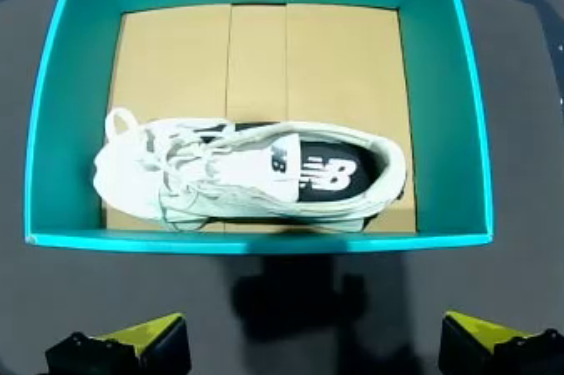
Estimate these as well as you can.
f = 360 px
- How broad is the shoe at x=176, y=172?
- 0.074 metres
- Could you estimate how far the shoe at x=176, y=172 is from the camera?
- 0.265 metres
